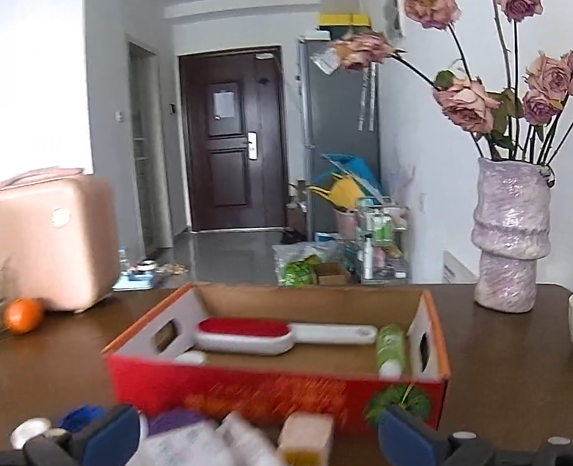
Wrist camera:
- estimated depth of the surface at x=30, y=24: 2.58 m
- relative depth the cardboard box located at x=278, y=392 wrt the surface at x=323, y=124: -2.84 m
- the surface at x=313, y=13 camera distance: 4.59 m
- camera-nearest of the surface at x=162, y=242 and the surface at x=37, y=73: The surface at x=37, y=73
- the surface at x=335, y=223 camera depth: 3.29 m
